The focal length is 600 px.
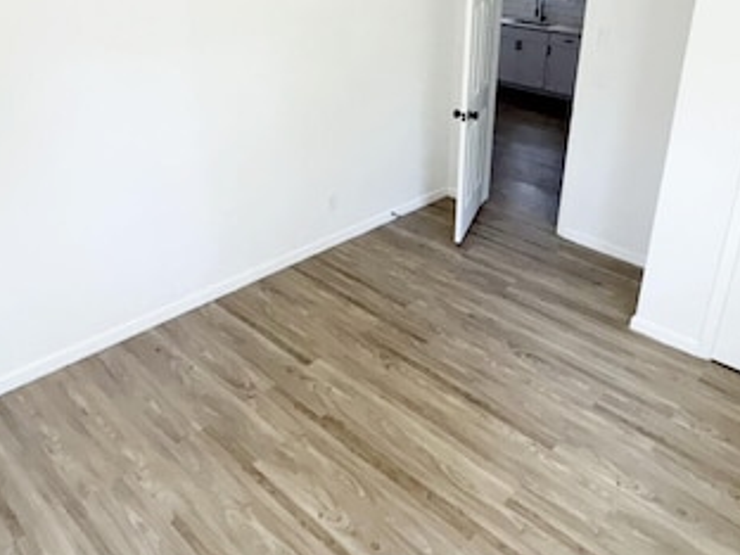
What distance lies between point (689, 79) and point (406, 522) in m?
2.27

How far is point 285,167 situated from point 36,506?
79.5 inches

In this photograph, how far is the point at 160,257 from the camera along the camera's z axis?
334 centimetres

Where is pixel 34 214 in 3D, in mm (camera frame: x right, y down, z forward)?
(-1436, -304, 2833)

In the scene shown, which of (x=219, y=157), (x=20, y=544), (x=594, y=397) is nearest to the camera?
(x=20, y=544)

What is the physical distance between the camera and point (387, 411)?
9.21 ft

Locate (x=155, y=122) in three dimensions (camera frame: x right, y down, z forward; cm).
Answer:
(-101, -78, 301)

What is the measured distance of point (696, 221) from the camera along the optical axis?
9.22 feet

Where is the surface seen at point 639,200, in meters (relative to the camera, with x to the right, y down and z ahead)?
(1.74, -0.51, 3.64)

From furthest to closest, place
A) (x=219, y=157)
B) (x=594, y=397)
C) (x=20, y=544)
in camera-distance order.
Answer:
(x=219, y=157) → (x=594, y=397) → (x=20, y=544)

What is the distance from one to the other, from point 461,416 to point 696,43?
201 centimetres

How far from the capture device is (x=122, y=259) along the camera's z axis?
320cm

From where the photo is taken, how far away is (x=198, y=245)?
136 inches

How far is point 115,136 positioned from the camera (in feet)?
9.57

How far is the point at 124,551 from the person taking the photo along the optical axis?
90.1 inches

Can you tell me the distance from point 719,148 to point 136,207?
284 cm

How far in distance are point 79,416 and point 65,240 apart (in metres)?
0.79

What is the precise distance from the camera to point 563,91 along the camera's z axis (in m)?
7.00

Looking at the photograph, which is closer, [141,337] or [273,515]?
[273,515]

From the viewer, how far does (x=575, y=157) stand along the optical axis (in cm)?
386

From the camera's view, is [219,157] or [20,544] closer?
[20,544]

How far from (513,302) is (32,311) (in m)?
2.43

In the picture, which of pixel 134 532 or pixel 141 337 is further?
pixel 141 337
